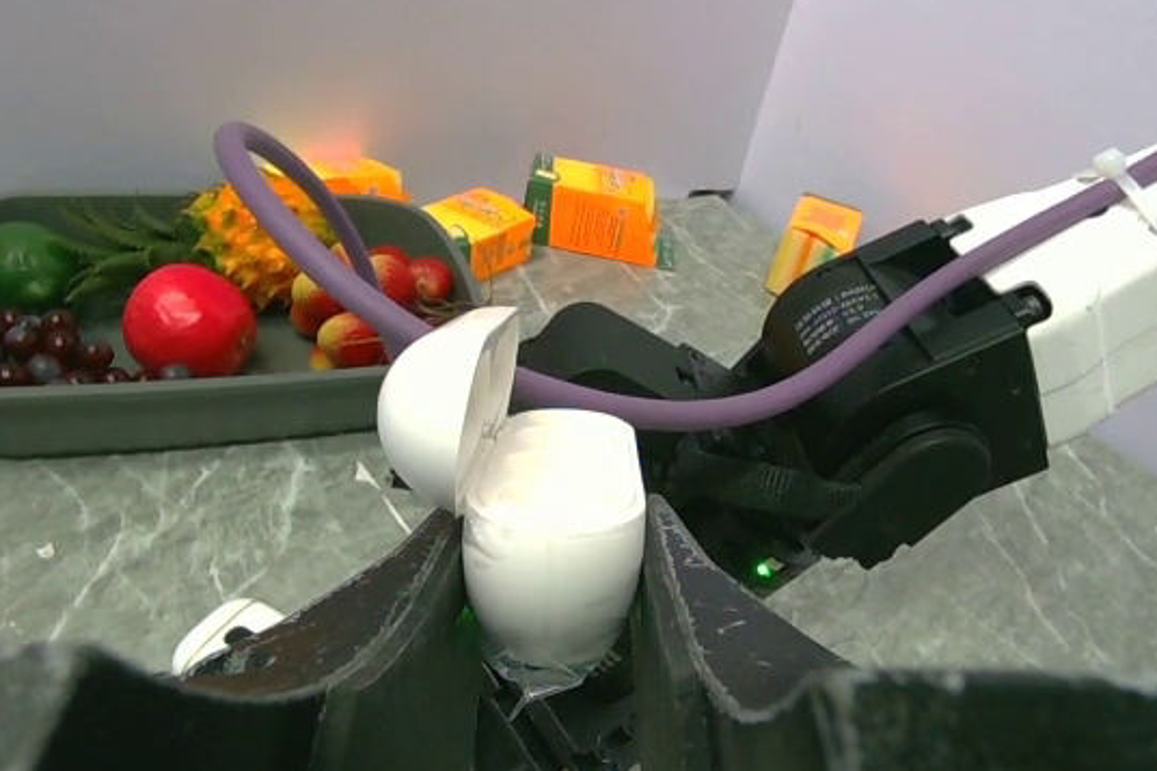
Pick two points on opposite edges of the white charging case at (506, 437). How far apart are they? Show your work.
True size ≈ 4.6 cm
Opposite edges: (445, 326), (616, 636)
Size in the image = sqrt((616 - 445)^2 + (636 - 326)^2) = 354 px
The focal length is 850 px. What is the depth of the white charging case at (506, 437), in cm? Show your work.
Depth = focal length * true size / size in the image = 850 * 4.6 / 354 = 11.0 cm
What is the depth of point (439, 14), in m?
0.744
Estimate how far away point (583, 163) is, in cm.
86.5
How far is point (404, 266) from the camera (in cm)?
59.9
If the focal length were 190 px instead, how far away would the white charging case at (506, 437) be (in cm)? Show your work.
Depth = focal length * true size / size in the image = 190 * 4.6 / 354 = 2.5 cm
